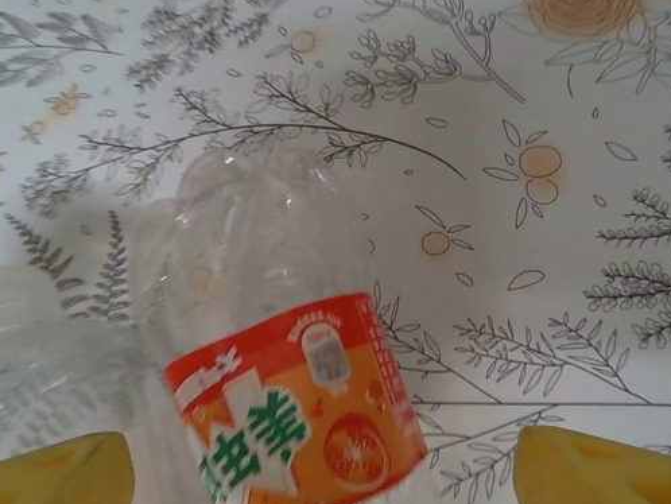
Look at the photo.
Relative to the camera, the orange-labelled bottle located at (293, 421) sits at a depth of 10.6 centimeters.
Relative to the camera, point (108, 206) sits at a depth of 18.8 centimeters.
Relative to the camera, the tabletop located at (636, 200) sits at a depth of 16.4 centimeters.
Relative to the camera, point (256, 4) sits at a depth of 20.0 centimeters.
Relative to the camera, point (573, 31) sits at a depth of 18.0 centimeters.
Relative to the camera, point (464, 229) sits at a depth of 16.9 centimeters.
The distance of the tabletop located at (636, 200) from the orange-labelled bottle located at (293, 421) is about 12.7 centimeters.
